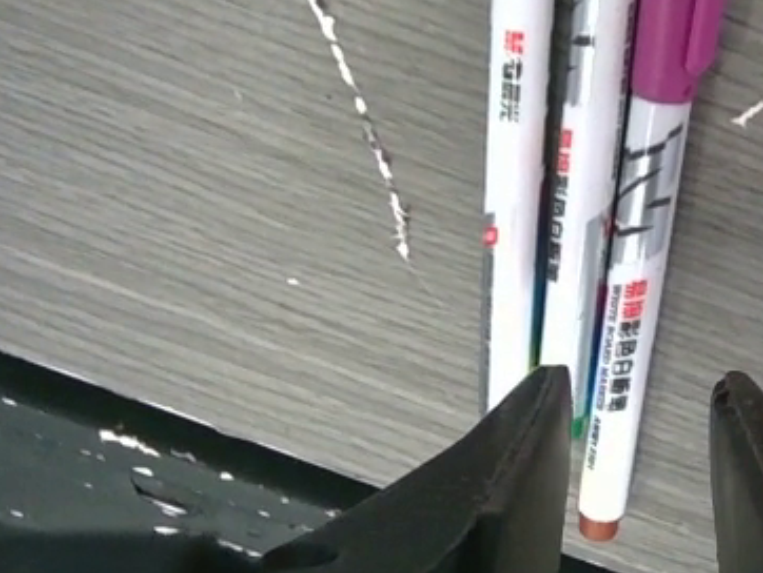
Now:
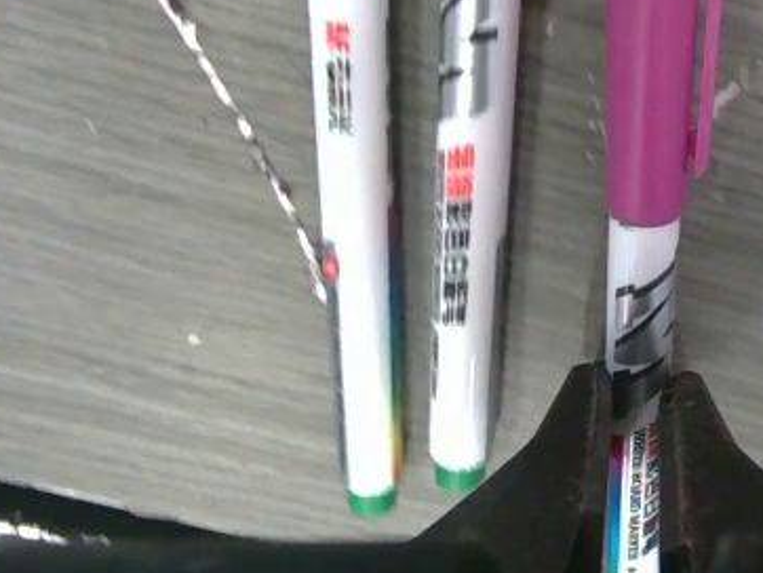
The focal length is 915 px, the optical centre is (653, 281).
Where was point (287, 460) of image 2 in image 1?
[355, 395]
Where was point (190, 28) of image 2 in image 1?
[329, 21]
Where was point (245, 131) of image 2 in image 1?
[360, 108]
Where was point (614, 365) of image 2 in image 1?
moved
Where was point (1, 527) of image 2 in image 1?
[105, 434]
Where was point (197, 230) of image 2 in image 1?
[309, 187]
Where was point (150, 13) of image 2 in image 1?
[299, 6]
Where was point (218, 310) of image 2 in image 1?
[316, 257]
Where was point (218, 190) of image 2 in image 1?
[331, 155]
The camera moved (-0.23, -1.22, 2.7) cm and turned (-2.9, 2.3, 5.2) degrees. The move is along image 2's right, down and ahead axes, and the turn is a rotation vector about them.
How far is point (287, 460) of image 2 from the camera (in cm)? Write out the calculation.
In image 1: (355, 395)
Lens distortion: small
With the camera's turn undone = (355, 395) rotated by (2.9, -2.3, -5.2) degrees = (325, 378)
Disparity in y = 378 - 460 = -82 px
Pixels from centre = 378 - 281 = 97 px
Depth = (focal length · move down - pixels from centre · move ahead) / disparity = (915 · (-1.22) - 97 · 2.7) / (-82) = (-1116.3 - 261.9) / (-82) = -1378.2 / (-82) = 16.8 cm
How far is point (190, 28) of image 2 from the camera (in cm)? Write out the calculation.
In image 1: (329, 21)
Lens distortion: small
With the camera's turn undone = (329, 21) rotated by (2.9, -2.3, -5.2) degrees = (257, -1)
Disparity in x = 257 - 190 = 67 px
Pixels from centre = 257 - 653 = -396 px
Depth = (focal length · move right - pixels from centre · move ahead) / disparity = (915 · (-0.23) - (-396) · 2.7) / 67 = (-210.45 - (-1069.2)) / 67 = 858.75 / 67 = 12.8 cm
